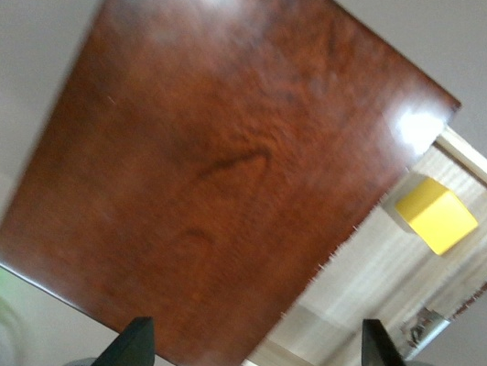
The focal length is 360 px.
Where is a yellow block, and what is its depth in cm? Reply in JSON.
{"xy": [430, 208], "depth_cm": 33.2}
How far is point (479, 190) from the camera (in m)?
0.377
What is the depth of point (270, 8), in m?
0.247
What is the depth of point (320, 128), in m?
0.272
